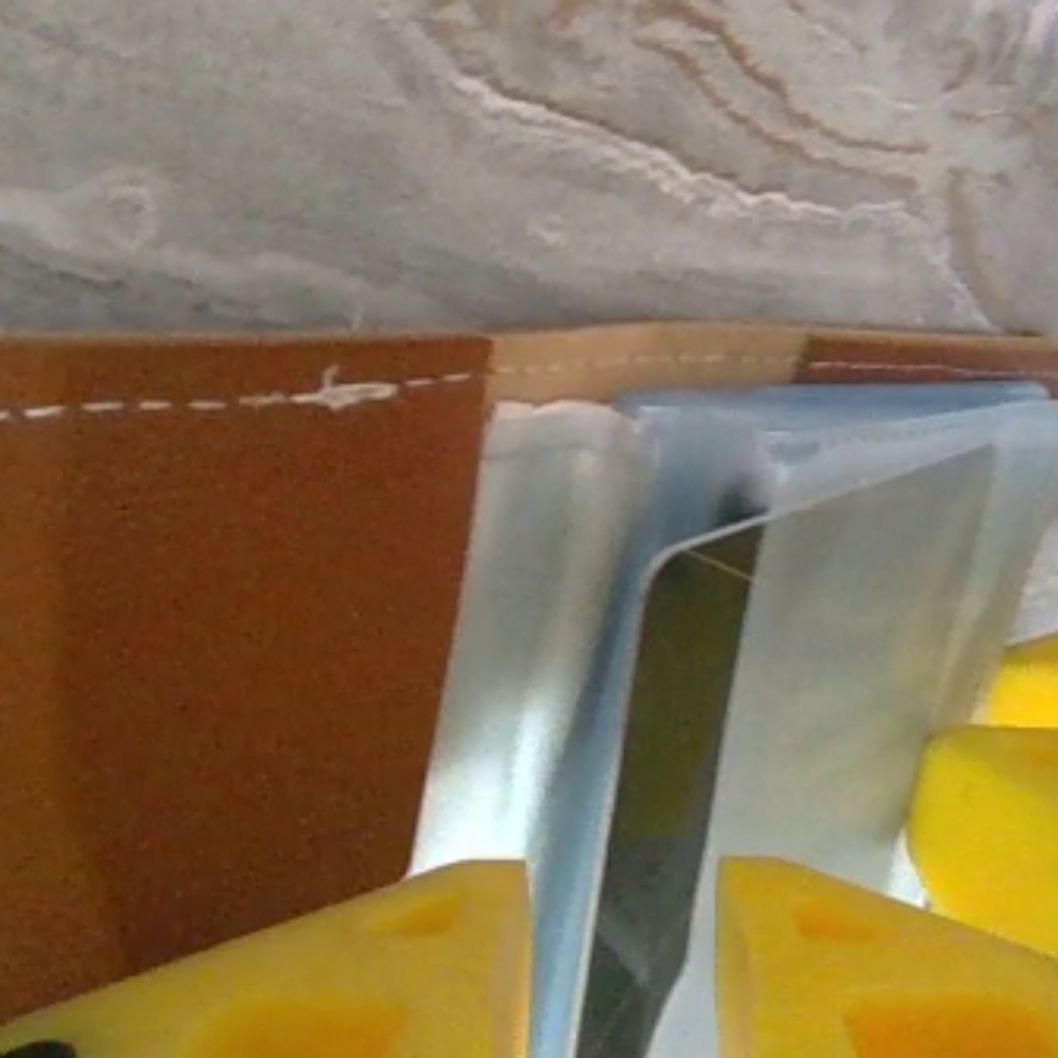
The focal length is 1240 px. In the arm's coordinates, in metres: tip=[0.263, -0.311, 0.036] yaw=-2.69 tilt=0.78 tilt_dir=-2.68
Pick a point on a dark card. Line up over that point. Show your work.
Dark card: at (669, 713)
Where the gripper would land: (595, 906)
Gap right in the image ≈ 0.007 m
Gap up in the image ≈ 0.014 m
Image right, in the arm's axes = (cos(yaw), sin(yaw)) = (cos(-2.69), sin(-2.69)) = (-0.900, -0.436)
Image up, in the arm's axes = (-sin(yaw), cos(yaw)) = (0.436, -0.900)
Move = gap right * image right + gap up * image up = 0.007 * (-0.900, -0.436) + 0.014 * (0.436, -0.900) = (0.000, -0.016) m
New position = tip + move = (0.263, -0.311) + (0.000, -0.016) = (0.263, -0.327) m
Length of the move = sqrt(0.000^2 + (-0.016)^2) = 0.016 m
Lined up before moving (within 0.02 m)? 0.016 < 0.02, so yes
